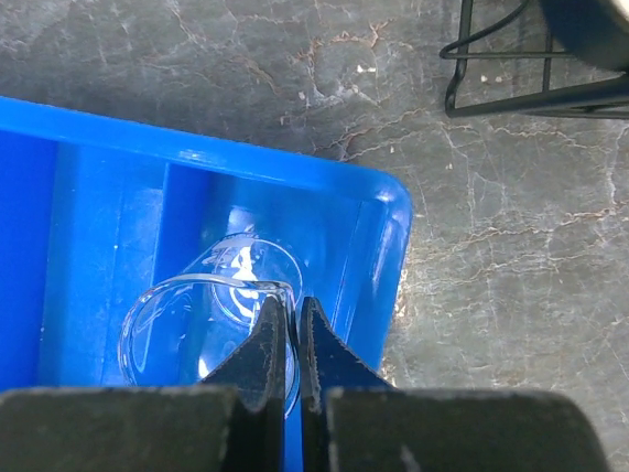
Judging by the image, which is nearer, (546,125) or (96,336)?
(546,125)

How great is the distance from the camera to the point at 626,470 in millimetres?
244

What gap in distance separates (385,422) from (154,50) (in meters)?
0.232

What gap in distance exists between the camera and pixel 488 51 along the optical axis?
0.699 feet

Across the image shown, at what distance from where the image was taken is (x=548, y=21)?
7.9 cm

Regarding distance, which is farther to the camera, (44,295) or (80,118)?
(44,295)

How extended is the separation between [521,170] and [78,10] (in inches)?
9.43

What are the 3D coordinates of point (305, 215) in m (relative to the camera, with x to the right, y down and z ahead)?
(-0.005, -0.010, 0.225)

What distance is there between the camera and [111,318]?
23.6cm

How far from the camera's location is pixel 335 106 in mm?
219

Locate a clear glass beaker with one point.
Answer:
(208,313)

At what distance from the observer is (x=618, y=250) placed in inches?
8.87

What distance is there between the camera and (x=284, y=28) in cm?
21.5

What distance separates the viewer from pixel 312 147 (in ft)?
0.731

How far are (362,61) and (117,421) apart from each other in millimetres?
213

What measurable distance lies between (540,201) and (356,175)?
13.1 cm

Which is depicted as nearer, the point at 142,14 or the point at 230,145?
the point at 230,145

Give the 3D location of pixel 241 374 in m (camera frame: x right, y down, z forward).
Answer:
(-0.014, 0.027, 0.082)
